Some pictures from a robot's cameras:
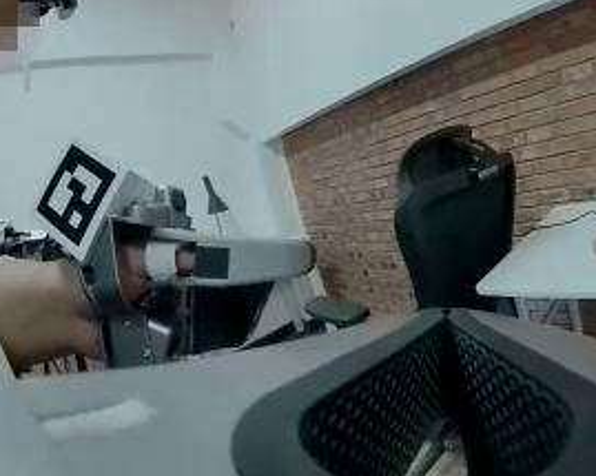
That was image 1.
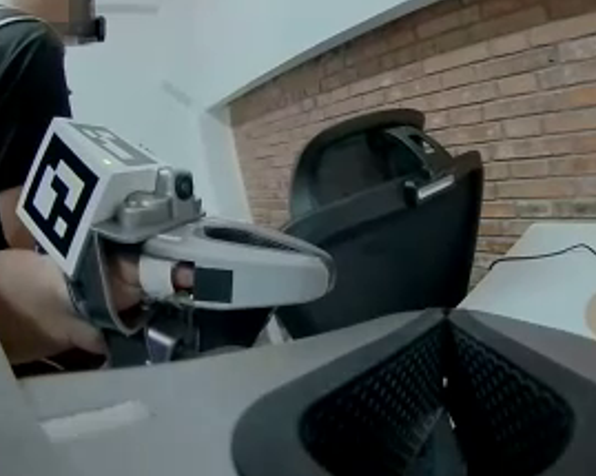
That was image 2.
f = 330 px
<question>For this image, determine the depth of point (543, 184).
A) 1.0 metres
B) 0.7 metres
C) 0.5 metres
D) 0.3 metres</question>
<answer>B)</answer>
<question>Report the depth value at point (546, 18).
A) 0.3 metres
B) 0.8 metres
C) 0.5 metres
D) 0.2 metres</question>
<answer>C)</answer>
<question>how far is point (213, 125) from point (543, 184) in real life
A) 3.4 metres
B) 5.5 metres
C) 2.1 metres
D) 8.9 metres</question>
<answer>C)</answer>
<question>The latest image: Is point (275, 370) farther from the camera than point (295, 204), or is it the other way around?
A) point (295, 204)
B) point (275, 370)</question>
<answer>A)</answer>
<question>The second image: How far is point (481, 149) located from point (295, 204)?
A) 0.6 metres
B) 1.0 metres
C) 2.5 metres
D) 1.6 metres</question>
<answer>A)</answer>
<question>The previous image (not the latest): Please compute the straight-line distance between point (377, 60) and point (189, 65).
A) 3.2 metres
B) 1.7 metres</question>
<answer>B)</answer>
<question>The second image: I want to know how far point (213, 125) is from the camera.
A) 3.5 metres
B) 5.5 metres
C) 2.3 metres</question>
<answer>C)</answer>
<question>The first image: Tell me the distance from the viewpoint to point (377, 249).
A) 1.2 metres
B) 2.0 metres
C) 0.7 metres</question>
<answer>B)</answer>
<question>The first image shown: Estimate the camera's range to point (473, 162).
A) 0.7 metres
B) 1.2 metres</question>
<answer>A)</answer>
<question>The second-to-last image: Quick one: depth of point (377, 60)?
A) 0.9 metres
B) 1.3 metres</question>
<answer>B)</answer>
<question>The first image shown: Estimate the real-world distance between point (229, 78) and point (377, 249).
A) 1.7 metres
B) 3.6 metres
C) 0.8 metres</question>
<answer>A)</answer>
